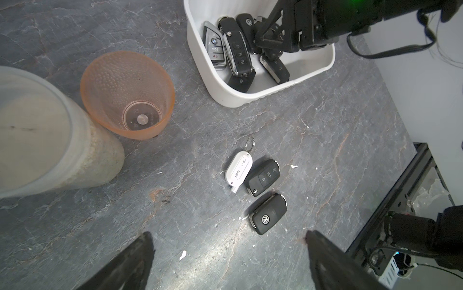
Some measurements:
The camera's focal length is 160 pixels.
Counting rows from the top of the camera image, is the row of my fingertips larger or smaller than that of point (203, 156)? larger
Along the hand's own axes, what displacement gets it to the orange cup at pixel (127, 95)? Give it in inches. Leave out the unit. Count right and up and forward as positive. -4.9, 2.0, 5.6
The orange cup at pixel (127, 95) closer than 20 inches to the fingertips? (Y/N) Y
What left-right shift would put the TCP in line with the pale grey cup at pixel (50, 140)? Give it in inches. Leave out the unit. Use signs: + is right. -3.9
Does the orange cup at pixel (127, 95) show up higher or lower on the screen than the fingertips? higher
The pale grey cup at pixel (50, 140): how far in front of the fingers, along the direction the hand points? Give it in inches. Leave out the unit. 0.7
